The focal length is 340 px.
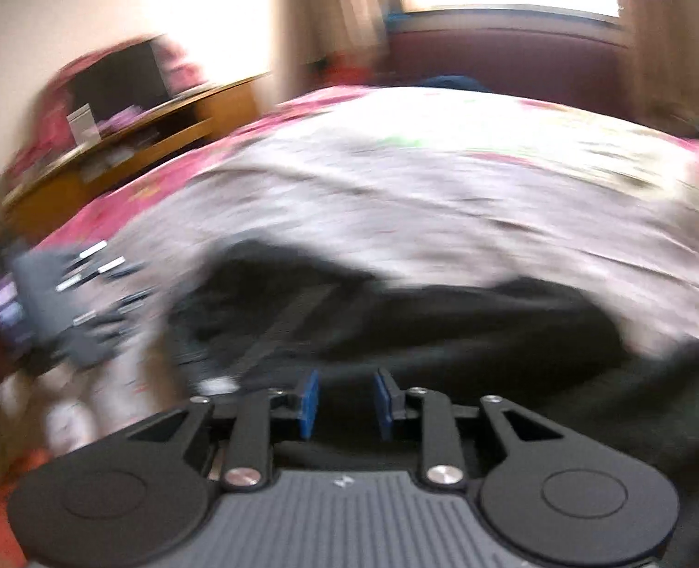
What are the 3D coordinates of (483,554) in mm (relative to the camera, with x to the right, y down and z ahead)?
(18, 36, 33)

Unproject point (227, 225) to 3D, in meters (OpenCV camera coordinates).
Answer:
(-0.166, -0.080, 0.445)

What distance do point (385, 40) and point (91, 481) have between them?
256.9 centimetres

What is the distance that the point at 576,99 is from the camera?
1379mm

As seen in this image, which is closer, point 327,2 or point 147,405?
point 147,405

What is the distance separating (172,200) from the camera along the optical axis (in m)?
0.595

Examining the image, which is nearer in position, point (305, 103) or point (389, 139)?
point (389, 139)

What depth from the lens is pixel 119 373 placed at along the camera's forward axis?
261mm

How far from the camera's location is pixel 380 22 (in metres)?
1.840

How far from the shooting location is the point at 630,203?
0.374 m

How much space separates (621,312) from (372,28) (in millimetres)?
2356

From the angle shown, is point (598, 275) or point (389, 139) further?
point (389, 139)

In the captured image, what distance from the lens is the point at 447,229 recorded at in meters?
0.374

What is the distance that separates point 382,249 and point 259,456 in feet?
1.049

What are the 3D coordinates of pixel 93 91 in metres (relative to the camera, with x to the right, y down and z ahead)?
(-1.229, -0.955, 1.115)

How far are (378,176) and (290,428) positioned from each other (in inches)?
18.94

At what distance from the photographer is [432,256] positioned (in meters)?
0.343

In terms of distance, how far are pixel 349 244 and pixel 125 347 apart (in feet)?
0.869

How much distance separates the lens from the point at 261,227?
42.1 cm

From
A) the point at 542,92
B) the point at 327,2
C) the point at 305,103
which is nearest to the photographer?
the point at 305,103

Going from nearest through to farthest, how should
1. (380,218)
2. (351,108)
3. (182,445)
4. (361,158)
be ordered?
1. (182,445)
2. (380,218)
3. (361,158)
4. (351,108)

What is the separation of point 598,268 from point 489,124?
1.682 ft

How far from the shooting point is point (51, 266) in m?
0.224
